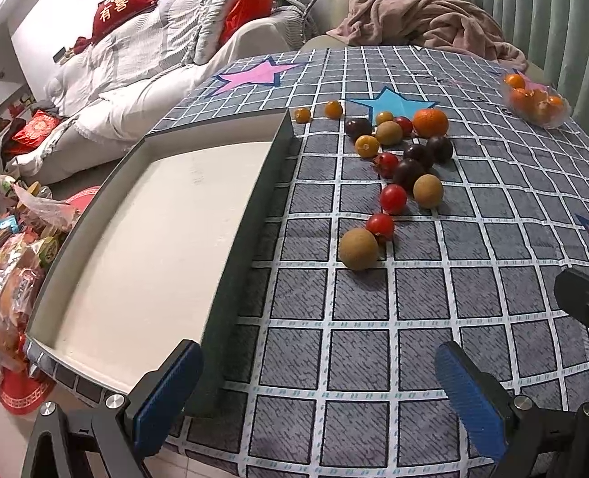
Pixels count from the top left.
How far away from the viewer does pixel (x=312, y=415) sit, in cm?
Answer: roughly 13 centimetres
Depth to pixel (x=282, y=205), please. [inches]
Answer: roughly 9 inches
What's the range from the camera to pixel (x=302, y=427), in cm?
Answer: roughly 12 centimetres
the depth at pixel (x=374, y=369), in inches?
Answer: roughly 5 inches
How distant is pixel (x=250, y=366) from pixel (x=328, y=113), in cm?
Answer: roughly 29 centimetres
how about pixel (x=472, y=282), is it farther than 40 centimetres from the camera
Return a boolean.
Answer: false
